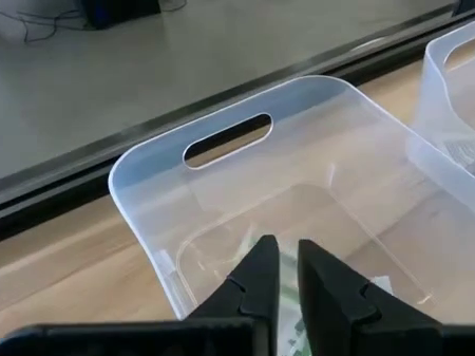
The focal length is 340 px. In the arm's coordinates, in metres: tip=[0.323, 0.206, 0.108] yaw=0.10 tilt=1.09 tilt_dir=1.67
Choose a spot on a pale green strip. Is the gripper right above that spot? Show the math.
Pale green strip: at (287, 338)
Going straight down, the gripper lands at: (277, 353)
Error right in the image ≈ 0.005 m
Error up in the image ≈ 0.003 m
Image right, in the arm's axes = (cos(yaw), sin(yaw)) = (cos(0.10), sin(0.10)) = (0.995, 0.100)
Image up, in the arm's axes = (-sin(yaw), cos(yaw)) = (-0.100, 0.995)
Move = error right × image right + error up × image up = 0.005 × (0.995, 0.100) + 0.003 × (-0.100, 0.995) = (0.005, 0.003) m
New position = tip + move = (0.323, 0.206) + (0.005, 0.003) = (0.328, 0.209) m
Distance to move = √(0.005² + 0.003²) = 0.006 m
Lined up (within 0.02 m)? 0.006 < 0.02, so yes
